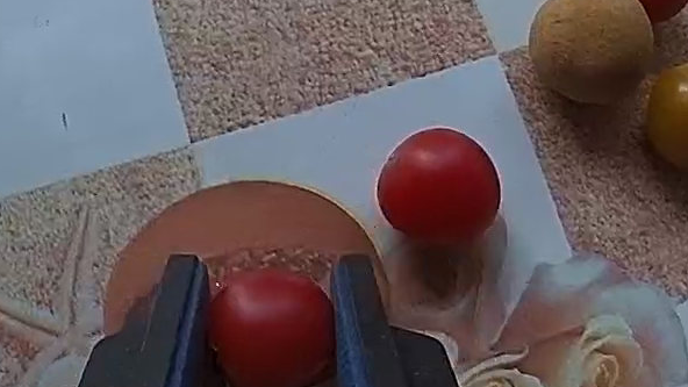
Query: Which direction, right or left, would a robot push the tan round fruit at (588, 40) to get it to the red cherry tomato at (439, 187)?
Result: left
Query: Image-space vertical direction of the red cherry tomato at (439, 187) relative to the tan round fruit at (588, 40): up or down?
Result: down
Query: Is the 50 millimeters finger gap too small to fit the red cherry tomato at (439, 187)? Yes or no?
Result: no
